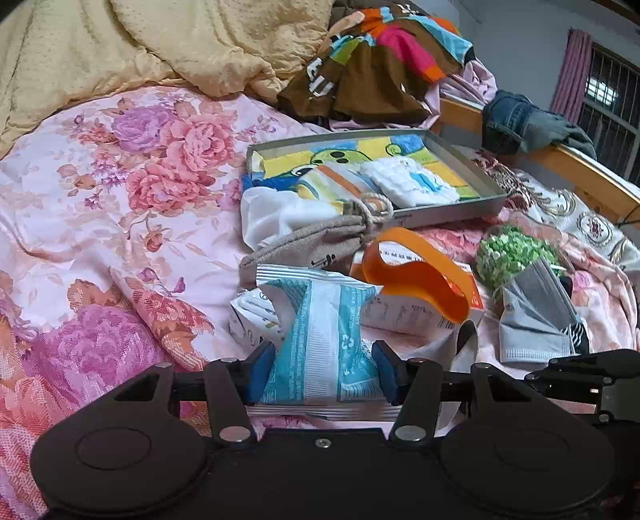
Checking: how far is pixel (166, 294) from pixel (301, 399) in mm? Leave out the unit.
156

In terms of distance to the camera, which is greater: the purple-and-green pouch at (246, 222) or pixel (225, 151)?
Not found.

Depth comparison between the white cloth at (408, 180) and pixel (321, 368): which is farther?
white cloth at (408, 180)

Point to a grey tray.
(448, 216)

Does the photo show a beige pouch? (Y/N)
Y.

